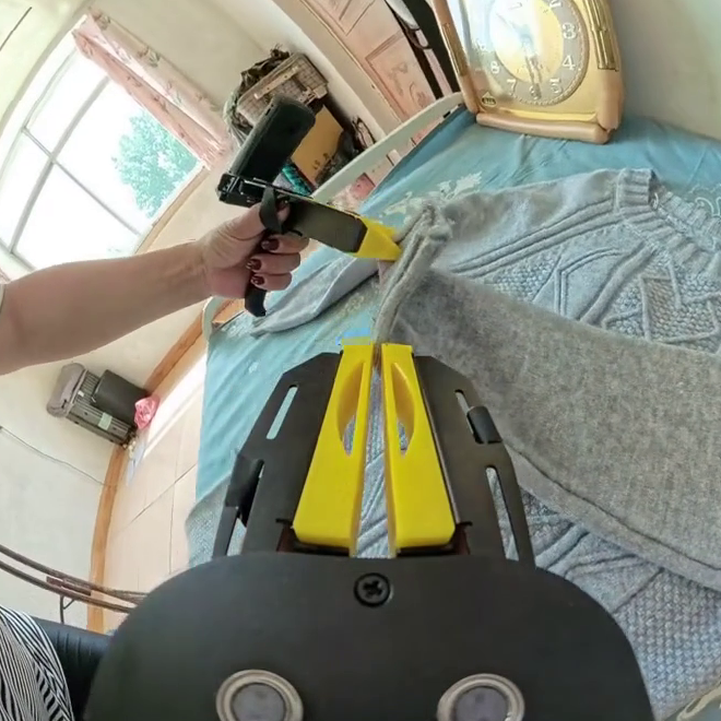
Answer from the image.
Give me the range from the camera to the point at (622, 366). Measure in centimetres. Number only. 16.9
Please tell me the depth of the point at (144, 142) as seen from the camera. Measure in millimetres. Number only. 1883
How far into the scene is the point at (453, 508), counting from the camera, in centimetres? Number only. 6.4
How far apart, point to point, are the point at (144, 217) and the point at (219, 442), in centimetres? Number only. 295.3
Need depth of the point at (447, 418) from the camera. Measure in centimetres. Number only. 8.4
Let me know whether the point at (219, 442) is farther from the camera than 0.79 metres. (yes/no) No
